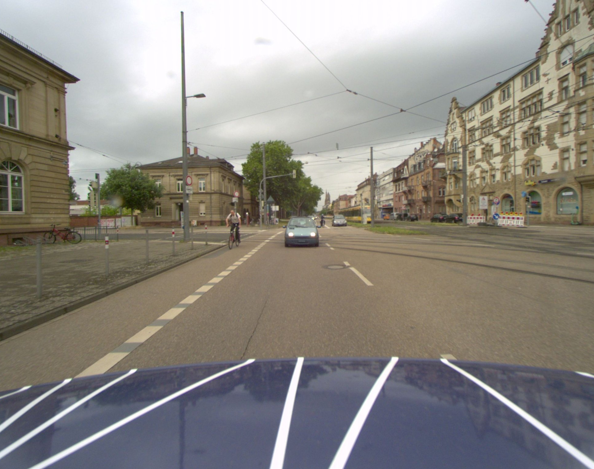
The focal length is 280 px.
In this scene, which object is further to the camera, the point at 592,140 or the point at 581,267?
the point at 592,140

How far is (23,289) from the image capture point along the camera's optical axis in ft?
21.7

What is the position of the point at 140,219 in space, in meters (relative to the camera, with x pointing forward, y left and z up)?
(45.60, 25.46, 2.51)

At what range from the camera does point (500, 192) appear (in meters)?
37.3

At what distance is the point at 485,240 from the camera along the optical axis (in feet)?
51.6

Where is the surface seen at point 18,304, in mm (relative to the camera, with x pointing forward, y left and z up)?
(5532, 5354, -1323)

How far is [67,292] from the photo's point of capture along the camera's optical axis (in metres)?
6.38

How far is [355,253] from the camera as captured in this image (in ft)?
37.8

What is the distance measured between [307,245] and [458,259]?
254 inches

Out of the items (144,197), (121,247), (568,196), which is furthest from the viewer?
(144,197)

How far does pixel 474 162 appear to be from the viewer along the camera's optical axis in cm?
4304

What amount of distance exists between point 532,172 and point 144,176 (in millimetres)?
49429

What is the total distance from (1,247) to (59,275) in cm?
945

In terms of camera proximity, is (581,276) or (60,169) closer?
(581,276)

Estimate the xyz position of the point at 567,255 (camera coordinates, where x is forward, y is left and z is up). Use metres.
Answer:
(9.89, -9.71, -0.74)

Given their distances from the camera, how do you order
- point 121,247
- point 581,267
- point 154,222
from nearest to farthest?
point 581,267 < point 121,247 < point 154,222

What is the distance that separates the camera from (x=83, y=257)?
36.7 ft

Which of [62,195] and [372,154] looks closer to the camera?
[62,195]

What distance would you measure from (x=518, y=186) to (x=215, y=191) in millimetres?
41832

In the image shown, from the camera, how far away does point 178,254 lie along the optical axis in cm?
1190

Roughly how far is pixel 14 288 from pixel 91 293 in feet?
6.93

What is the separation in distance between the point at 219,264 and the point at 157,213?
41.1 m

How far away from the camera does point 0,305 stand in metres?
5.47
